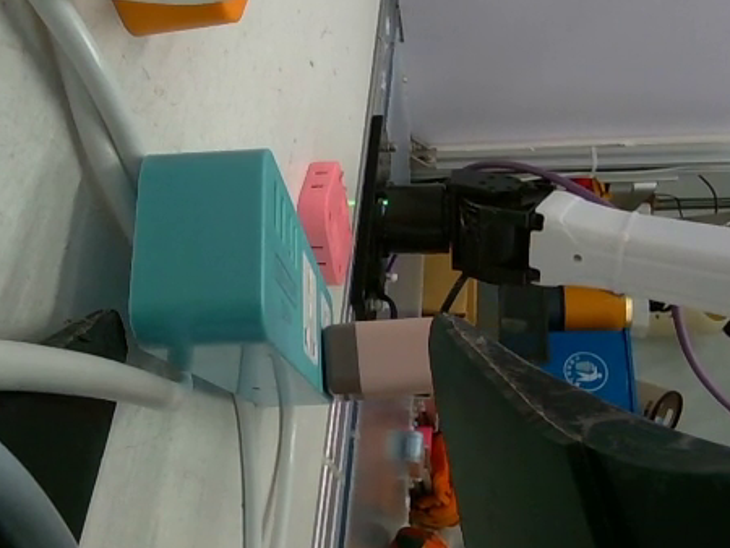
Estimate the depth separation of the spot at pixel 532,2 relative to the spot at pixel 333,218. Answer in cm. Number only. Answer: 36.2
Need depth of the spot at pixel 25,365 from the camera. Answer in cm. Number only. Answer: 9.6
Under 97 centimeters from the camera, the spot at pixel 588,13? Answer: yes
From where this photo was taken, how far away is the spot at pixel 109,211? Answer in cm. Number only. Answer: 15.9
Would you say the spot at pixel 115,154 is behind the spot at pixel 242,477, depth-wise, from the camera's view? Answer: no
